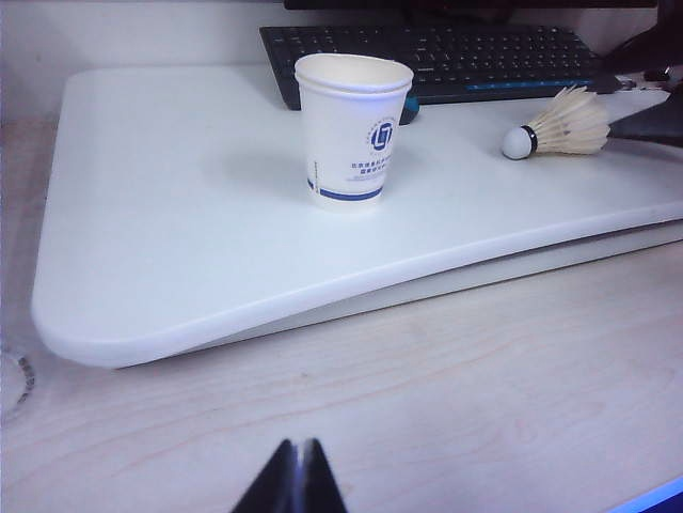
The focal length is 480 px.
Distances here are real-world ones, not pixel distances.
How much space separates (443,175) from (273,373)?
203 mm

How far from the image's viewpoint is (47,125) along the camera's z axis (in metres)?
0.547

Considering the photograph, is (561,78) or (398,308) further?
(561,78)

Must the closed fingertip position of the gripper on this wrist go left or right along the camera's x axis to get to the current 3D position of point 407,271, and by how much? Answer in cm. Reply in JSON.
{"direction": "right", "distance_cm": 4.4}

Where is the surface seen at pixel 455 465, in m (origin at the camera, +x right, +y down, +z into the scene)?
(0.053, 0.106, 0.249)

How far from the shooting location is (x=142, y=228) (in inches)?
11.68

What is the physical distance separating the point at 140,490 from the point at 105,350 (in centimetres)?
6.7

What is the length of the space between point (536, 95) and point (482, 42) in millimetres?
94

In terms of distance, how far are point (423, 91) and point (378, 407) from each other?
36.2 centimetres

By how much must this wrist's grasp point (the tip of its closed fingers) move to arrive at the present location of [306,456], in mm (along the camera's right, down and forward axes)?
(-13, 62, 150)

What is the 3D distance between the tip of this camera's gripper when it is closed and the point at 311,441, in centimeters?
16.9

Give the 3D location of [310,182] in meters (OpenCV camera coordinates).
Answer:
(-0.028, -0.052, 0.334)

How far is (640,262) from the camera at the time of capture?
0.405m

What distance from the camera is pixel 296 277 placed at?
0.272m

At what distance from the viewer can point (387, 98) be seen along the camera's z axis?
0.285 m

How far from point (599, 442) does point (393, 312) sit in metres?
0.142

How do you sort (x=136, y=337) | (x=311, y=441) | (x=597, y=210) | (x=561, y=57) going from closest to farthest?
(x=136, y=337), (x=311, y=441), (x=597, y=210), (x=561, y=57)

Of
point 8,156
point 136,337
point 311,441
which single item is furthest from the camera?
point 8,156

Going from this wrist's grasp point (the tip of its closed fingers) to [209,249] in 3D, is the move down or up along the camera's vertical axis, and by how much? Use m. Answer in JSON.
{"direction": "up", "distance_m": 0.043}

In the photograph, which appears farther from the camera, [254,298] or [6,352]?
[6,352]

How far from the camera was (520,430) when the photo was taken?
26.8 cm

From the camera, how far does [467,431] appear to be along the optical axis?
26.5cm

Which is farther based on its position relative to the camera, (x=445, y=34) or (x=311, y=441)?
(x=445, y=34)

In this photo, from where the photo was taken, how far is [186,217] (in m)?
0.311

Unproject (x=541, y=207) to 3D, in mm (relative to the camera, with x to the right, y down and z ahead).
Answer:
(139, -37, 355)

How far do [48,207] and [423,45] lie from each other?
0.427 m

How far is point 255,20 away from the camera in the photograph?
59.1 centimetres
